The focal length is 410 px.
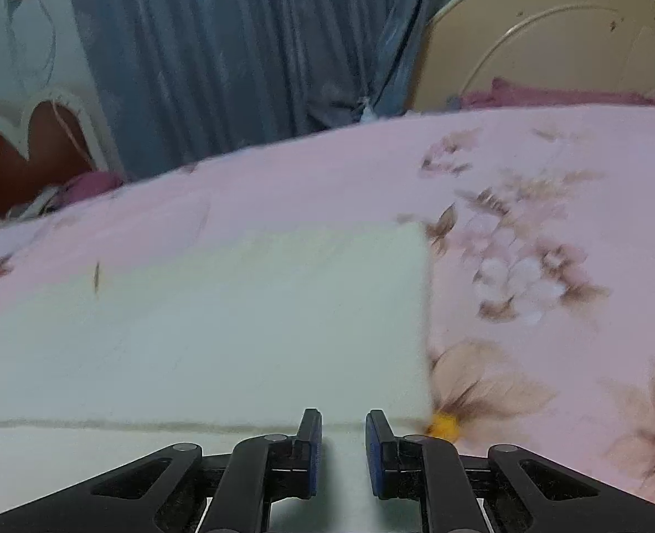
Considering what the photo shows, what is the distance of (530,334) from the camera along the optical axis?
0.203 m

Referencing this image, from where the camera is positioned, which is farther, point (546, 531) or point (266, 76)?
point (266, 76)

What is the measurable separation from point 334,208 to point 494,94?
1.335m

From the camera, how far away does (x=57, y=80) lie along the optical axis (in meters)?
1.327

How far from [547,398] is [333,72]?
4.690 feet

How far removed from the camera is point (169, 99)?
1374mm

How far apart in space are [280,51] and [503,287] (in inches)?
53.24

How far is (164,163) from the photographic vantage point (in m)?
1.511

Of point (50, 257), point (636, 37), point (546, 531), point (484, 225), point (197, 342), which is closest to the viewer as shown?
point (546, 531)

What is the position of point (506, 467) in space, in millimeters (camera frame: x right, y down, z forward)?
(38, 42, 74)

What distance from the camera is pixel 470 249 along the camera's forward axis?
0.886 feet

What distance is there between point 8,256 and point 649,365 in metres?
0.648

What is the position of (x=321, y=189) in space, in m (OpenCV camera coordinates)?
(-0.005, -0.070, 0.373)

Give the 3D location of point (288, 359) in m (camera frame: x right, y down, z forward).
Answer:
(-0.022, 0.050, 0.220)

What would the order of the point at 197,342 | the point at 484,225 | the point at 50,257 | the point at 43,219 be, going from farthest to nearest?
the point at 43,219, the point at 50,257, the point at 484,225, the point at 197,342

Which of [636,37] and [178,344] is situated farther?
[636,37]

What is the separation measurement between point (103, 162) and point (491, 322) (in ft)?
5.707

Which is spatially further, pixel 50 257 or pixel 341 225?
pixel 50 257

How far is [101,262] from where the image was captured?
0.352 metres

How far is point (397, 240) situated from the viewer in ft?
0.953

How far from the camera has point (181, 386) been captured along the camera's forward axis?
21.6 centimetres

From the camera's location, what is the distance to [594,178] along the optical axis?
32.1cm

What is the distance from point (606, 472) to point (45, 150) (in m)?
1.978
